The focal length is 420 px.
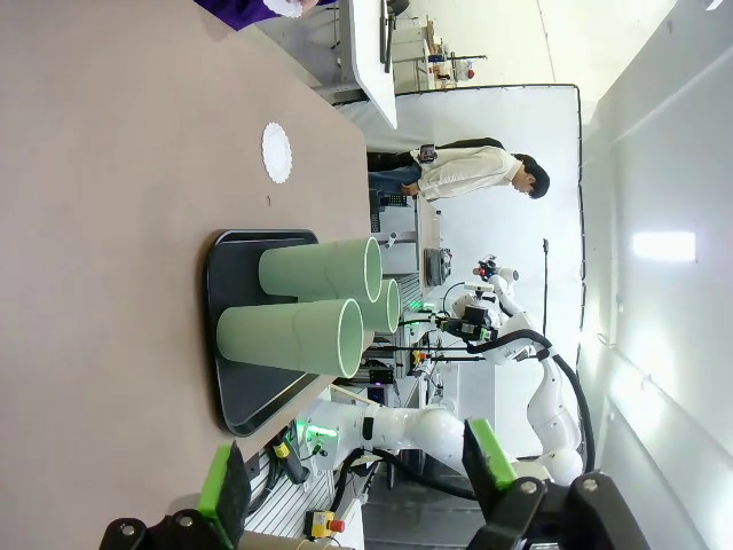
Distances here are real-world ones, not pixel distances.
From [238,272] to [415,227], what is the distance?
183.7cm

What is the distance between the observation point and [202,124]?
43.8 cm

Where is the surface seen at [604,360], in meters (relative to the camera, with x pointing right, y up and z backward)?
(2.855, -0.882, -4.222)

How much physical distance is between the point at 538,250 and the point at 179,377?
3410 millimetres

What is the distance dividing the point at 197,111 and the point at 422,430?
2.659 ft

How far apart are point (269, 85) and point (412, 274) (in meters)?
1.948

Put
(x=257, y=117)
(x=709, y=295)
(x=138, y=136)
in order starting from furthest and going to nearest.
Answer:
(x=709, y=295) > (x=257, y=117) > (x=138, y=136)

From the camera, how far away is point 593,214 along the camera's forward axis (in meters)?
3.996

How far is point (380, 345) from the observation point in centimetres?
246.5

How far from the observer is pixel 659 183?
2934mm

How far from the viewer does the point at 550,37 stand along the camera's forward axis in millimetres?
3480

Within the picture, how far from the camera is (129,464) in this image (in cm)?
31.9

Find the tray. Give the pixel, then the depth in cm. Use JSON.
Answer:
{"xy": [246, 406], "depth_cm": 53.9}

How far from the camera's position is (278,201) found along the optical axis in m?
0.653

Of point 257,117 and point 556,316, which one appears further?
point 556,316

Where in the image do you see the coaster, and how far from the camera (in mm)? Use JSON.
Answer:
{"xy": [277, 152], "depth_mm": 640}

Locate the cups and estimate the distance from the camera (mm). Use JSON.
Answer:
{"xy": [292, 335], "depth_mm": 420}

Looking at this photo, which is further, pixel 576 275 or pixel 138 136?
pixel 576 275

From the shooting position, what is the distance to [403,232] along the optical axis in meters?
2.464

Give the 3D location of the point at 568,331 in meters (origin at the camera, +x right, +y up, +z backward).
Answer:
(1.886, -0.424, -3.410)
